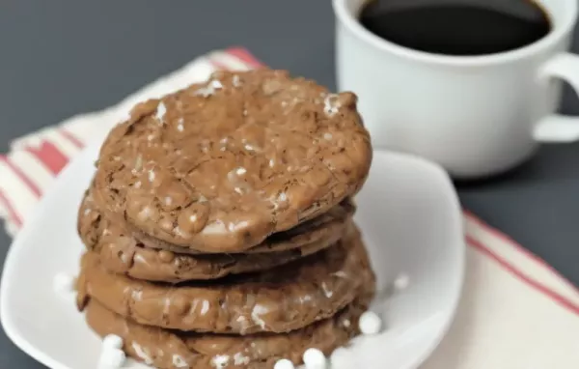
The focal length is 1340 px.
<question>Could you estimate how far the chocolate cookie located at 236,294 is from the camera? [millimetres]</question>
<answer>406 millimetres</answer>
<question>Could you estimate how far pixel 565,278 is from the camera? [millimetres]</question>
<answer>466 millimetres</answer>
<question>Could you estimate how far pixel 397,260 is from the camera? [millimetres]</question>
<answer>457 millimetres</answer>
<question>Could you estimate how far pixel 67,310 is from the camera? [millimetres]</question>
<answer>430 millimetres</answer>
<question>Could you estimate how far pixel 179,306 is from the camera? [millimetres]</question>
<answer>401 millimetres</answer>
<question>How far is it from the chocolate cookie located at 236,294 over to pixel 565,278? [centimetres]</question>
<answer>12.7 centimetres</answer>
